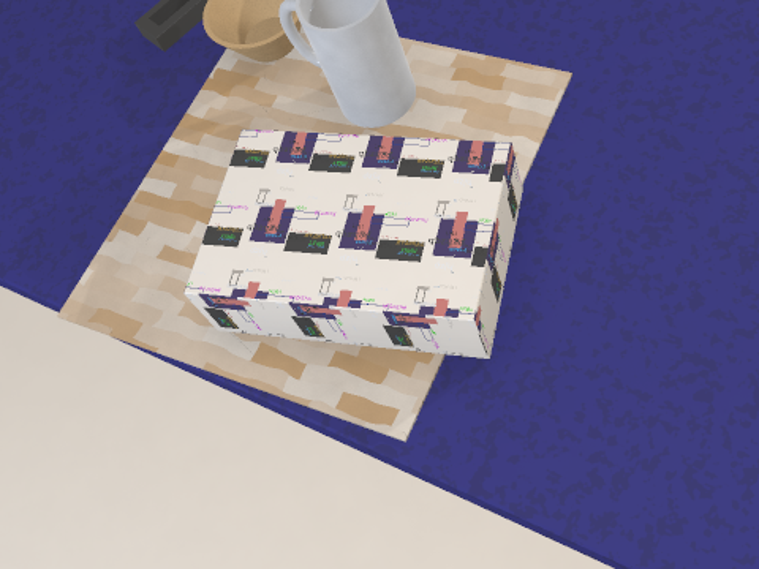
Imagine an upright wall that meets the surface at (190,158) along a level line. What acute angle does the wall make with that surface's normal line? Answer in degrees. about 0°
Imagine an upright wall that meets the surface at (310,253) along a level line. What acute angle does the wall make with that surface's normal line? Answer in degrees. about 0°
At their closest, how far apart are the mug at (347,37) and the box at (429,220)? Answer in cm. about 5.1 centimetres
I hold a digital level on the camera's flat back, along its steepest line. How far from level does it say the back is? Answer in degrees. about 32°
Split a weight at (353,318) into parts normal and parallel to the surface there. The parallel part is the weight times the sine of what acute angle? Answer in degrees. about 90°
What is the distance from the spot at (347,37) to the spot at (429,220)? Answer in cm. about 15.4 centimetres
